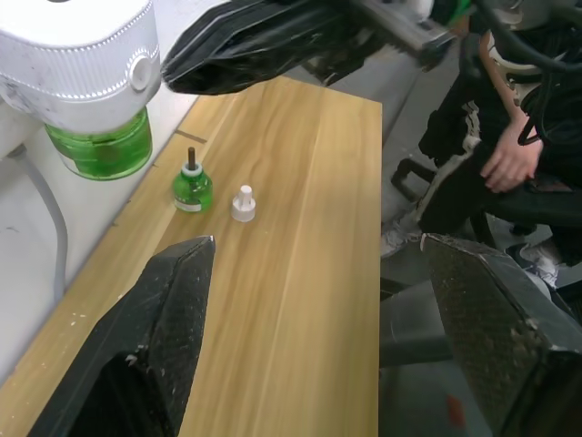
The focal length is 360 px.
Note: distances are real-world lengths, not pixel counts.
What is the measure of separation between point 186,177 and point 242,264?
105 millimetres

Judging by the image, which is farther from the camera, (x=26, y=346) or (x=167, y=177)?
(x=167, y=177)

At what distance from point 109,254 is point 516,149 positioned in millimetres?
816

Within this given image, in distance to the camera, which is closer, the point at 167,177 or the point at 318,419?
the point at 318,419

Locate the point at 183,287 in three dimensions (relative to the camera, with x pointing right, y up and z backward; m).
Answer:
(-0.021, -0.015, -0.074)

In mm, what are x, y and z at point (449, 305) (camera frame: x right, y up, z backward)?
(39, -21, -85)

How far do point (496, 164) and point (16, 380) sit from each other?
2.960ft

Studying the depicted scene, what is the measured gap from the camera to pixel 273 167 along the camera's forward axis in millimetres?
469

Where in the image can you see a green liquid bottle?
[101, 151]

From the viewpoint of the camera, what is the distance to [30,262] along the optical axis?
0.874ft

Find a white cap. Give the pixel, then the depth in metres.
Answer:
[242, 203], 0.390 metres

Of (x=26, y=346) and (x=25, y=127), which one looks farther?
(x=26, y=346)

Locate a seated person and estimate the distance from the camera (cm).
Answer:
[510, 155], 78.9 cm

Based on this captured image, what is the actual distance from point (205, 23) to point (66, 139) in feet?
0.24

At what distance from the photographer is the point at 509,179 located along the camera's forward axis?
82.1cm

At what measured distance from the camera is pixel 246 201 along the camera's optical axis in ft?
1.28

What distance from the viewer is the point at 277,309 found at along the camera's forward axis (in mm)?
339

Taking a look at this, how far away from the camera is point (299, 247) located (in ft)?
1.28

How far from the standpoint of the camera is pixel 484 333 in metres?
0.07

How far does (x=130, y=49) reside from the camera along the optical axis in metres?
0.13
